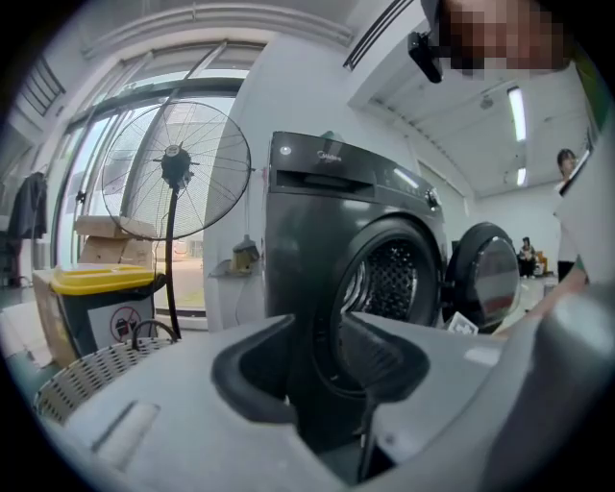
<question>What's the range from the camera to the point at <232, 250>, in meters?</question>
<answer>Roughly 0.829 meters.</answer>
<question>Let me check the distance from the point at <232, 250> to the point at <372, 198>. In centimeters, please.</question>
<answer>Roughly 85.1 centimeters.</answer>
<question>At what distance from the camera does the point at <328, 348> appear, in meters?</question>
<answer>Roughly 0.220 meters.</answer>
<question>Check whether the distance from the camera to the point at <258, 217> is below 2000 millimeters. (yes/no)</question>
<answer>Yes.</answer>
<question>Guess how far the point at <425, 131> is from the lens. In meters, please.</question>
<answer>Roughly 1.724 meters.</answer>
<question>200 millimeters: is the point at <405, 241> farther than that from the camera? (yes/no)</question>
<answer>Yes.</answer>
